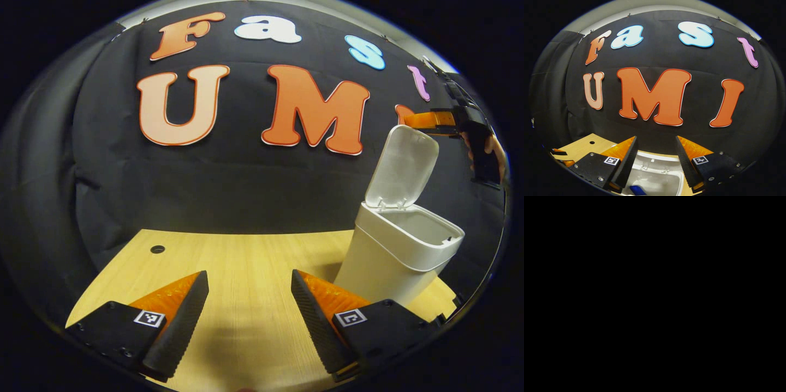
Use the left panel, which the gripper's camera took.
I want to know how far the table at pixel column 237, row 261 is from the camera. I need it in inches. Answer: 19 inches or so.
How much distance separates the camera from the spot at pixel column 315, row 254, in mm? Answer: 540 millimeters.
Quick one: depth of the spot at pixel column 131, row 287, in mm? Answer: Depth: 301 millimeters.
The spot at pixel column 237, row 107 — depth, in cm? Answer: The depth is 43 centimeters.
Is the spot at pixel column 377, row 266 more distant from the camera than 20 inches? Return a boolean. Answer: false
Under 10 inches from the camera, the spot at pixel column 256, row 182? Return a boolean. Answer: false
